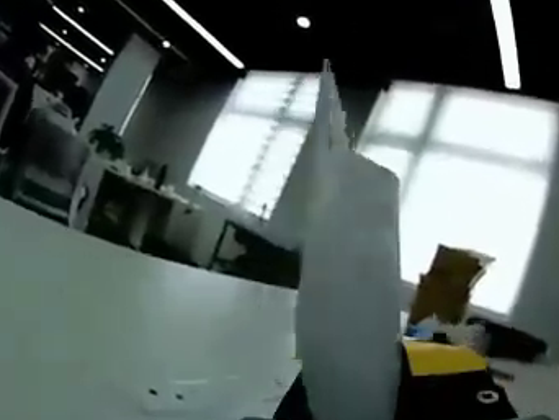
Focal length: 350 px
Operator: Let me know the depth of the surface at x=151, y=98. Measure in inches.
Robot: Around 261.6 inches
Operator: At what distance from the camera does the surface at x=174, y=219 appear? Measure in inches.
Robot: Around 129.1 inches
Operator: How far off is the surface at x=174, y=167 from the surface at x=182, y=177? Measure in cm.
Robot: Around 34.6 centimeters
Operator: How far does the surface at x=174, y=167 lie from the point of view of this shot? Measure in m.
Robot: Around 5.090 meters
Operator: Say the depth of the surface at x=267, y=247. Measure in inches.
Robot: Around 121.6 inches
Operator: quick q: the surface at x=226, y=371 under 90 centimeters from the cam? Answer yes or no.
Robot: Yes
